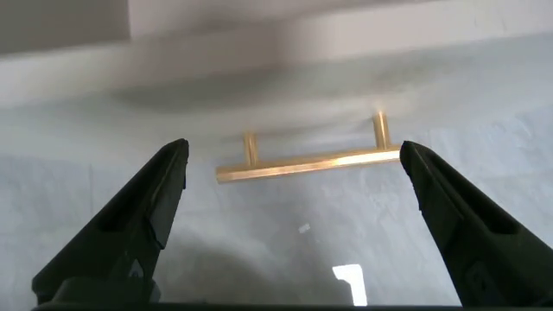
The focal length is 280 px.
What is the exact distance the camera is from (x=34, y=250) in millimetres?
662

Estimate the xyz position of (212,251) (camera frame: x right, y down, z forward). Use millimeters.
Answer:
(-142, 221, 637)

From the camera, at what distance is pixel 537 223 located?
0.605 m

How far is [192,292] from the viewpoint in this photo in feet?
2.077

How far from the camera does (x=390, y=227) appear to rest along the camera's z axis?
61.8 cm

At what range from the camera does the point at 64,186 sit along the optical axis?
2.220 feet

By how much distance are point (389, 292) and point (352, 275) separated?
8.6 centimetres

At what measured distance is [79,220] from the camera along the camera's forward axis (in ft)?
2.173

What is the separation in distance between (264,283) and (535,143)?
681 millimetres

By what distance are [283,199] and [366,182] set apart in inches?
7.37

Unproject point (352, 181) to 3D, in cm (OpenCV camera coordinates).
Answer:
(17.1, 6.2, 62.7)

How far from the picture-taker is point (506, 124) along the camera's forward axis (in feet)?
2.100

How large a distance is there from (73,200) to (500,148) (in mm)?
997

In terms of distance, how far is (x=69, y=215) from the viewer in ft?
2.187

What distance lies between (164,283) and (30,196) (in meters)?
0.394

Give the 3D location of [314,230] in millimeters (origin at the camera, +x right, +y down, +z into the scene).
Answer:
(85, 169, 626)

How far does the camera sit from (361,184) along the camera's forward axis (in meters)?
0.626

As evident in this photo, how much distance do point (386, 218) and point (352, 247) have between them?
0.323ft
